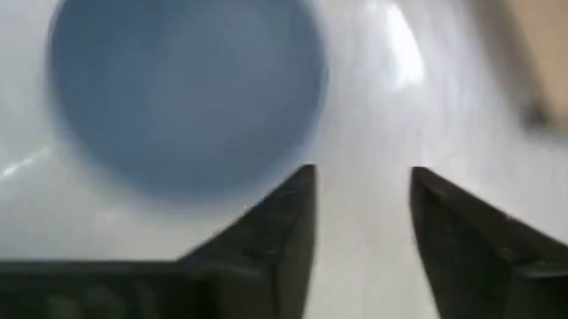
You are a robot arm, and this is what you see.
The bowl @ (187, 64) within 100 millimeters of the fingers' ends? True or false? -> false
